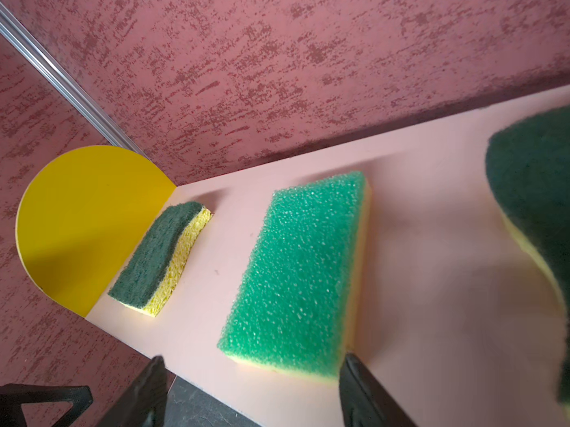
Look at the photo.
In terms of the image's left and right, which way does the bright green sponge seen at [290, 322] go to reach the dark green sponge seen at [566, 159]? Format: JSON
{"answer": "right"}
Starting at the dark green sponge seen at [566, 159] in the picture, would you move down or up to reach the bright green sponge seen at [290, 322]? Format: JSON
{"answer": "down"}
